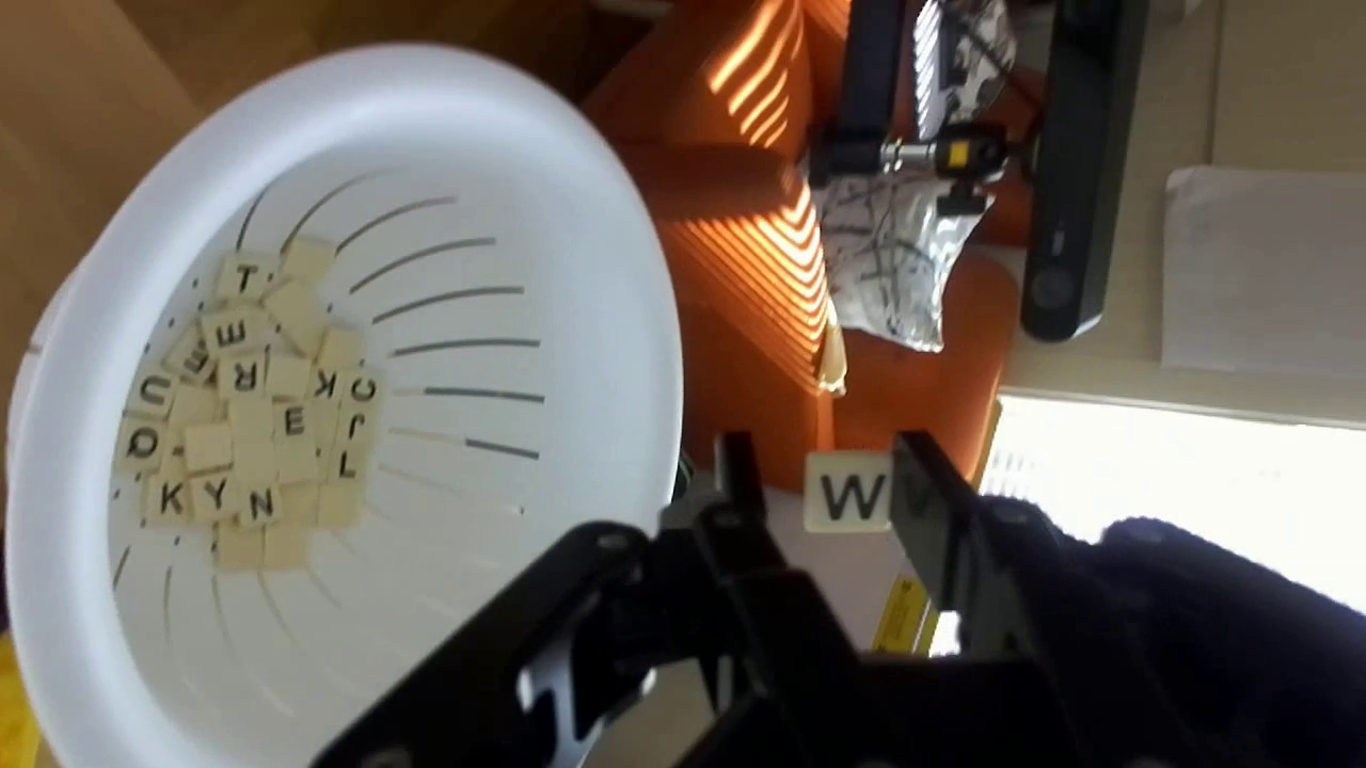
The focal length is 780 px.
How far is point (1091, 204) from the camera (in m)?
0.345
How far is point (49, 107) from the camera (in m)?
0.273
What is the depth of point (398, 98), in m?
0.213
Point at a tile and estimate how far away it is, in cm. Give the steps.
Position in the image: (158, 401)
Edges: (145, 415), (160, 366)
Span in pixels = √((160 − 145)² + (415 − 366)²) = 51 px
Actual span ≈ 2.0 cm
Distance = focal length × actual span ÷ span in pixels = 780 × 2.0 ÷ 51 = 30.6 cm
